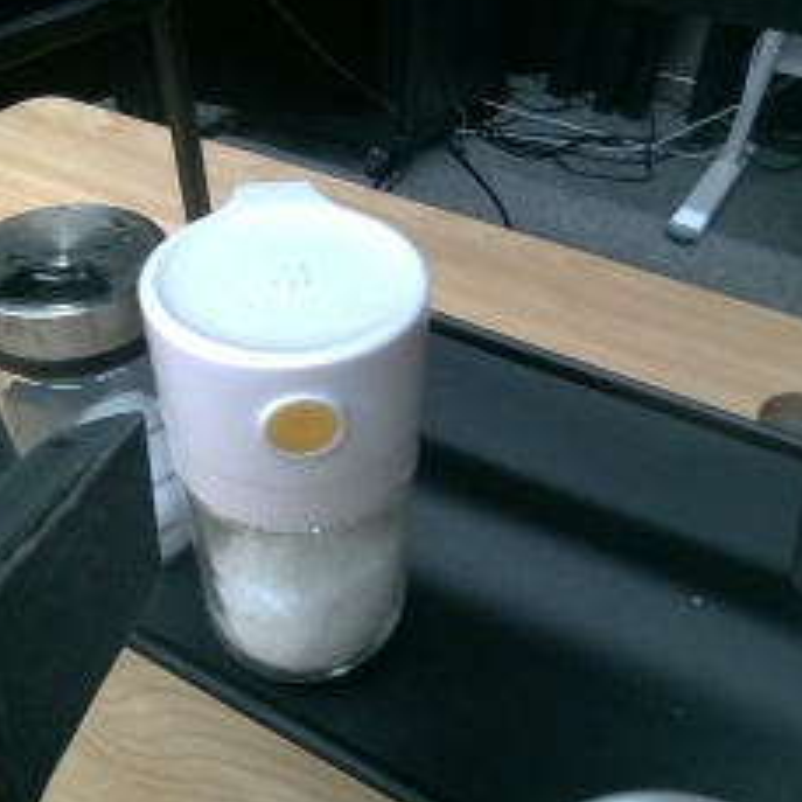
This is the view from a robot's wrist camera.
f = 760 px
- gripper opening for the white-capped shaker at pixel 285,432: 5.3 centimetres.
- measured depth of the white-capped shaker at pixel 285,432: 14.7 centimetres.
